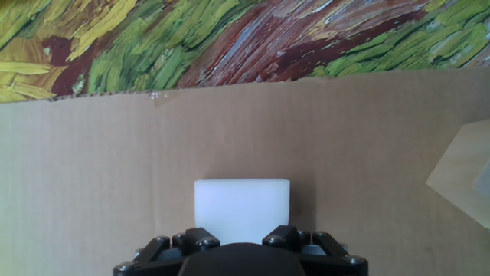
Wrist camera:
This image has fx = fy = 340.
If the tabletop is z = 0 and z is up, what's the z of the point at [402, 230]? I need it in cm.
roughly 0.0 centimetres
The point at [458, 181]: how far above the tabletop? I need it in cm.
roughly 4.0 centimetres
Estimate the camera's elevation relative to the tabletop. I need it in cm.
roughly 28.0 centimetres
